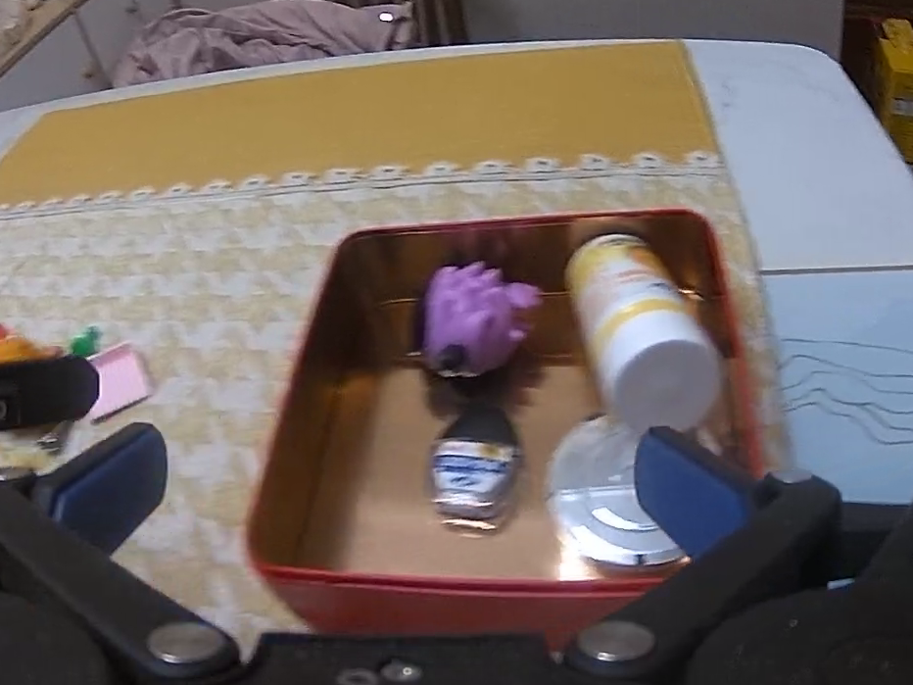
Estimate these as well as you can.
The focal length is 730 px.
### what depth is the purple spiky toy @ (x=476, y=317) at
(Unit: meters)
Roughly 0.318m from the viewpoint.

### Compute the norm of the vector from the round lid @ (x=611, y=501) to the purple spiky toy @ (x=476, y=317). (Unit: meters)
It comes to 0.101m.

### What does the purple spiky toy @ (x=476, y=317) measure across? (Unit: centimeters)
Around 4.8cm, I'd say.

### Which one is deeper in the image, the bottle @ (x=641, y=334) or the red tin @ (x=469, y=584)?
The bottle lies farther out.

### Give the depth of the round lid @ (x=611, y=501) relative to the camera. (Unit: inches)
Roughly 10.2in from the viewpoint.

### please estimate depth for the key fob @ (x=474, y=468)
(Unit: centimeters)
The depth is 28.9cm.

